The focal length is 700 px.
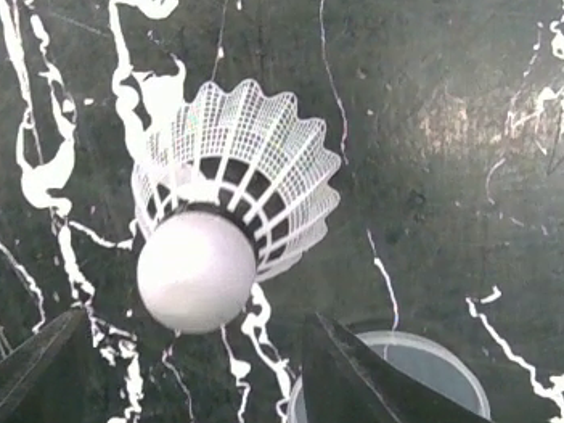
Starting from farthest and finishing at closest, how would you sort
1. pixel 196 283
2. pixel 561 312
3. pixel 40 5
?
pixel 561 312, pixel 40 5, pixel 196 283

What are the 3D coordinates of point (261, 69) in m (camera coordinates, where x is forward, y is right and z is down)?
(0.203, -0.007, -0.041)

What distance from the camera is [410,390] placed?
0.102 metres

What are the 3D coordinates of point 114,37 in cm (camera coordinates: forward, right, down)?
(20.3, -5.0, -5.1)

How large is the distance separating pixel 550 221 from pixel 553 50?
50 mm

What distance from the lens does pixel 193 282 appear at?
0.494 feet

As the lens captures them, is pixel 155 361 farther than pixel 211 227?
Yes

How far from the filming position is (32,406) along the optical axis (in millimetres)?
92

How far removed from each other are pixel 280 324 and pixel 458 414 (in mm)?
142

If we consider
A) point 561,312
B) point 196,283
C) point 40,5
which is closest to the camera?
point 196,283

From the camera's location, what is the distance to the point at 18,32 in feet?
0.669

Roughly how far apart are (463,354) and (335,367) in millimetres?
136

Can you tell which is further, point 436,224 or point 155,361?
point 155,361

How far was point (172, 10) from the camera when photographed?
199mm

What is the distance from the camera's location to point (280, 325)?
23.5 cm

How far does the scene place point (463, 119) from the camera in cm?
20.5

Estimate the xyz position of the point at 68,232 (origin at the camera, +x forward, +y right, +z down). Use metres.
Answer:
(0.228, -0.072, 0.007)

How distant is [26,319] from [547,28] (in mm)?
190

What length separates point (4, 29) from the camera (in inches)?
8.01

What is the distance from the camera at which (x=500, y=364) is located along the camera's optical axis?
9.21 inches

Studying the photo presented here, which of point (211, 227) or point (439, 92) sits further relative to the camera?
point (439, 92)

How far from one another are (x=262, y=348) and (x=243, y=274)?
0.293 feet

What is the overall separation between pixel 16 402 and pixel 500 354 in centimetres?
18.0
